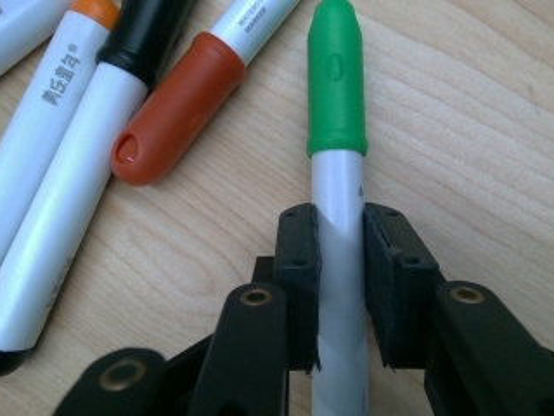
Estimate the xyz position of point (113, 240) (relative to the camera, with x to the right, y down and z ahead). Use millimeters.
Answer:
(-48, 10, 116)

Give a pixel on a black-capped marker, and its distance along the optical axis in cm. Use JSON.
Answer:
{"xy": [70, 200], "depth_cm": 10.6}

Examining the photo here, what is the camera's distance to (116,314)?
11.3 centimetres

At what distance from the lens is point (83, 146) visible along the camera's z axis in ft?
0.35

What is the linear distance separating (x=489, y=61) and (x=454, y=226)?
0.05m

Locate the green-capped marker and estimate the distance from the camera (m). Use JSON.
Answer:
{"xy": [338, 163], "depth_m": 0.085}

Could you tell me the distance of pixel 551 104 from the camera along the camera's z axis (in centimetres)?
11.1

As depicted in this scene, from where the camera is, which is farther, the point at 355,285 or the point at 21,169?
the point at 21,169

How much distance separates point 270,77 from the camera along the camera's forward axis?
0.12 metres

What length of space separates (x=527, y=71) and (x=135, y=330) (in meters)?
0.14

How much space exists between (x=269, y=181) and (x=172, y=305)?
0.05 meters

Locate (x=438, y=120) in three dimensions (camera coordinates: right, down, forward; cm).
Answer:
(5.0, -2.7, 11.3)

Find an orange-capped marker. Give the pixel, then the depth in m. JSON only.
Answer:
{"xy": [173, 104], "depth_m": 0.105}

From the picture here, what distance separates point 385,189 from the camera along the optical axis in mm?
112

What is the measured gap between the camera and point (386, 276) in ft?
0.23

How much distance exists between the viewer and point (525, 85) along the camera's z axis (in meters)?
0.11

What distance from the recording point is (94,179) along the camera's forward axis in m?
0.11

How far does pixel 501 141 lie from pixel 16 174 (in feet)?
0.46
